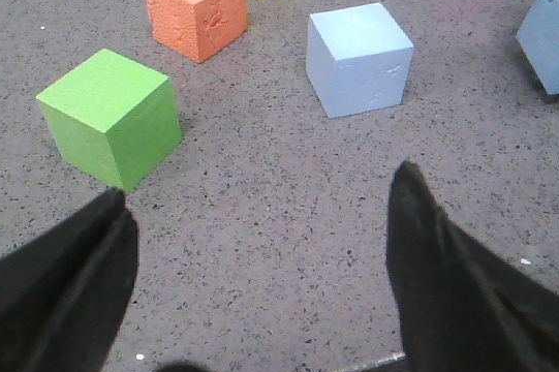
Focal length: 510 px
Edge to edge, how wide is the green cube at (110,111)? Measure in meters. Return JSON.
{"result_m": 0.090}
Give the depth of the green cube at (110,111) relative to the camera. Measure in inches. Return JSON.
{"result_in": 12.2}
